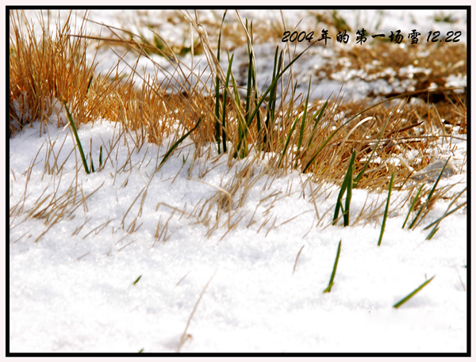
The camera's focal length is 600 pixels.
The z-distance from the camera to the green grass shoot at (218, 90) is 0.633 metres.
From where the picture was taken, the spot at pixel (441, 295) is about 0.520 metres away.
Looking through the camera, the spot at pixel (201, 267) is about 0.551 metres away.
